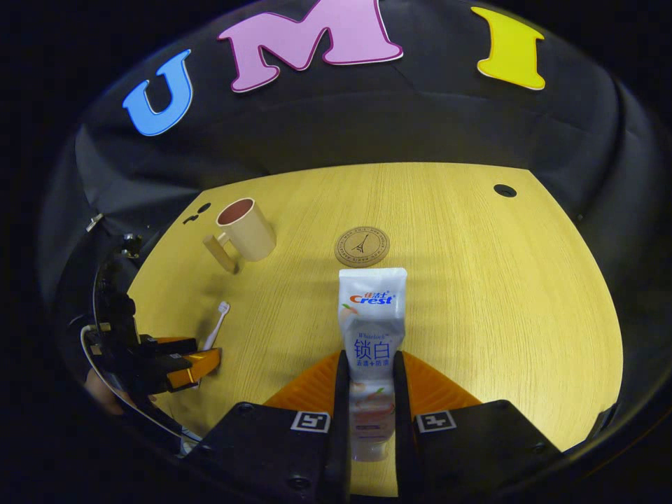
Comparing the white toothpaste tube at pixel [370, 315] with point [431, 294], the object at greater depth is point [431, 294].
The depth offset of point [250, 125] relative to point [292, 293] is 0.132 m.
In the comparison between the toothbrush at pixel [218, 324] and point [503, 175], the closer to the camera is the toothbrush at pixel [218, 324].
Seen from the camera, the cup at pixel [248, 229] lies at a depth of 0.355 m.
The distance between the lens and point [499, 178] is 0.431 m.
